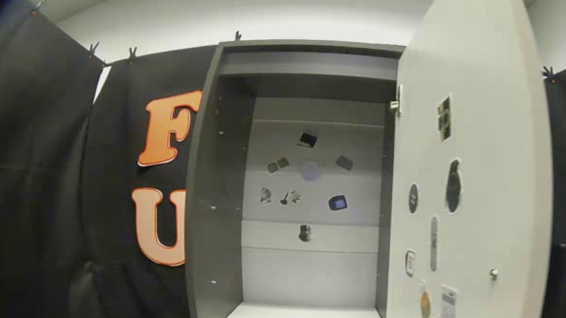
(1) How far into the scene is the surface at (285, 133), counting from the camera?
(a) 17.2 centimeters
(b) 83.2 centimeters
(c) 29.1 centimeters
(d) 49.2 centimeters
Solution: b
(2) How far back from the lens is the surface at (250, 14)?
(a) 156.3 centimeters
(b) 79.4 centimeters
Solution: a
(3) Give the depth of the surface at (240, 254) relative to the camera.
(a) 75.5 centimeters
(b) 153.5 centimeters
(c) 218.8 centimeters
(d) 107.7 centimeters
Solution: a
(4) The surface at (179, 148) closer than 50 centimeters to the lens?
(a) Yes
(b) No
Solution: b
